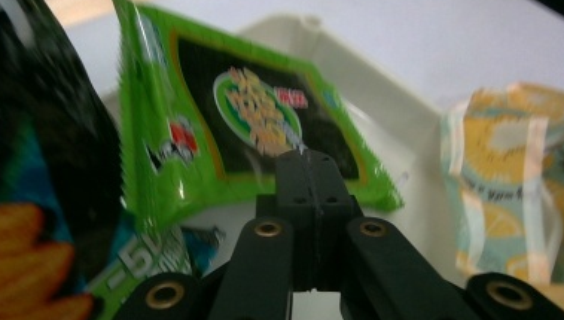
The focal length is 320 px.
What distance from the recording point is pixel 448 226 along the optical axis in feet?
0.650

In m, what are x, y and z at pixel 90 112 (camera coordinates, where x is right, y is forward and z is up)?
(-0.050, 0.082, 0.012)

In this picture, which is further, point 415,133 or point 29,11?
point 415,133

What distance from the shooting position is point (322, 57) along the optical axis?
23.0cm

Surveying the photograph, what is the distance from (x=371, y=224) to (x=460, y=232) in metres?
0.095

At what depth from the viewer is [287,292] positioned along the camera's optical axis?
53 mm

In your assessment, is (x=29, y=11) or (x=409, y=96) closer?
(x=29, y=11)

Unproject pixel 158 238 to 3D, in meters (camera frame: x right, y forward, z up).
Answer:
(-0.039, 0.099, -0.025)

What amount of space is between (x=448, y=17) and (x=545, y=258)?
0.285 metres

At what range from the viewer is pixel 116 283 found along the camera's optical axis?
0.086 m

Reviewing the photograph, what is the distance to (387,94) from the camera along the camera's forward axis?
8.45 inches

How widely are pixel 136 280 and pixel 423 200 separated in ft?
0.567

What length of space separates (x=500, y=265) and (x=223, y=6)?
0.261m

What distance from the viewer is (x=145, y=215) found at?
9.6 cm

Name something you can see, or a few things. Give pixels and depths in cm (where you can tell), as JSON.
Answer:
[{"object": "white tray", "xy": [380, 96], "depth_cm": 21.8}, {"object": "blue chip bag", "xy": [23, 171], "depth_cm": 6.6}, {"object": "fruit-print cloth bag", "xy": [521, 171], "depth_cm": 16.4}, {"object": "green snack packet", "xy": [253, 118]}]

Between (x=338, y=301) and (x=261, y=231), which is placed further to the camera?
(x=338, y=301)

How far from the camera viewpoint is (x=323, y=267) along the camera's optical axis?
78mm

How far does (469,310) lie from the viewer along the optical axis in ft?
0.164
